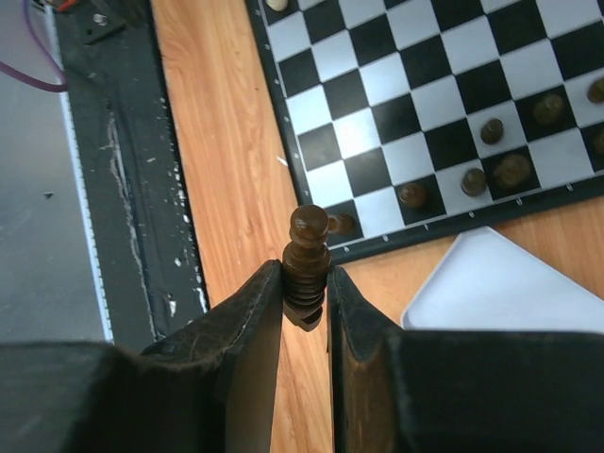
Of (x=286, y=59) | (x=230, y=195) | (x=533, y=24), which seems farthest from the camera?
(x=230, y=195)

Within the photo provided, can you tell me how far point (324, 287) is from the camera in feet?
0.458

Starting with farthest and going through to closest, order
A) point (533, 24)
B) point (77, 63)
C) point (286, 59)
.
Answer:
point (77, 63) > point (286, 59) > point (533, 24)

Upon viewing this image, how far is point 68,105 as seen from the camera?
446mm

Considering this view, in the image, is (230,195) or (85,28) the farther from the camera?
(85,28)

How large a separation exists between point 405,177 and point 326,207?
0.215ft

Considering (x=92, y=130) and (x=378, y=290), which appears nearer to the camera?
(x=378, y=290)

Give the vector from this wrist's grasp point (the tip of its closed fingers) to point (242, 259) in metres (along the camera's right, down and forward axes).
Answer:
(-0.055, 0.012, 0.219)

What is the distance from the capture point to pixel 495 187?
272mm

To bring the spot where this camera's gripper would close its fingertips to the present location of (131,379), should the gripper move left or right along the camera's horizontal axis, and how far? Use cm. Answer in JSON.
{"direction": "left", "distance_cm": 1.6}

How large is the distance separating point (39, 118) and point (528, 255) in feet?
1.671

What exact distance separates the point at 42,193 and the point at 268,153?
280 millimetres

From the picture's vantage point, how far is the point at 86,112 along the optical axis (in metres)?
0.434

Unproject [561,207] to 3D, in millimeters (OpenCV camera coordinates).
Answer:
(180, -13, 272)

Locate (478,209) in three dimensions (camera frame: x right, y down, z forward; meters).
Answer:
(0.124, -0.012, 0.277)

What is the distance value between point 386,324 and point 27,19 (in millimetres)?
560

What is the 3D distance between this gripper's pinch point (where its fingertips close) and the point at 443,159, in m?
0.181

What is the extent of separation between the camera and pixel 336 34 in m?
0.316

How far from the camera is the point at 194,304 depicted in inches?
15.31

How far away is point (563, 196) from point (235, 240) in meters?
0.261

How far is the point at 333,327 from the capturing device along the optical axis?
0.093m

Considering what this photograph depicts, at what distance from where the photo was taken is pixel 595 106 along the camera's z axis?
0.250 meters

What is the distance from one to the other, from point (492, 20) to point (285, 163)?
0.618ft

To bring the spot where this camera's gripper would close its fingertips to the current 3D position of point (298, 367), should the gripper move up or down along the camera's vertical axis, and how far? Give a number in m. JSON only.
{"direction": "down", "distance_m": 0.104}

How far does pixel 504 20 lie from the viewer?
10.60 inches

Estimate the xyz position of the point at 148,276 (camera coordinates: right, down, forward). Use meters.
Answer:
(-0.152, 0.050, 0.409)
